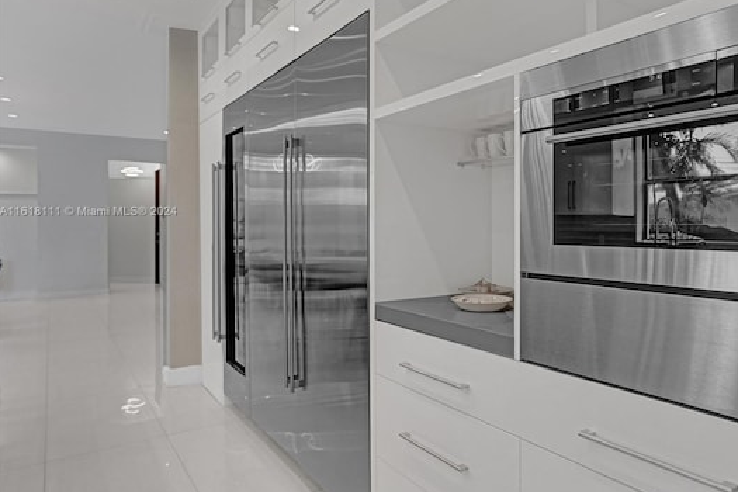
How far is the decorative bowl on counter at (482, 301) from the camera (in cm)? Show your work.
Endpoints: (451, 300), (513, 300)
Actual size ~ 20.0 cm
Apparent size = 513 - 451 = 62 px
Focal length ~ 530 px
Distance = focal length * actual size / apparent size = 530 * 20.0 / 62 = 171.0 cm
